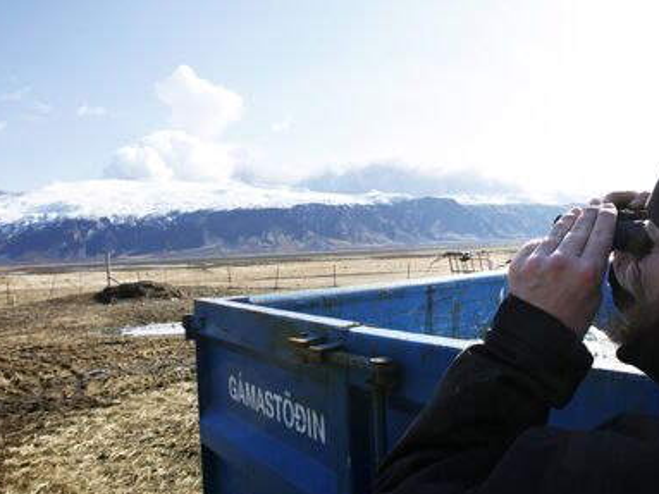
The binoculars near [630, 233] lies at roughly 0.821m from the camera.
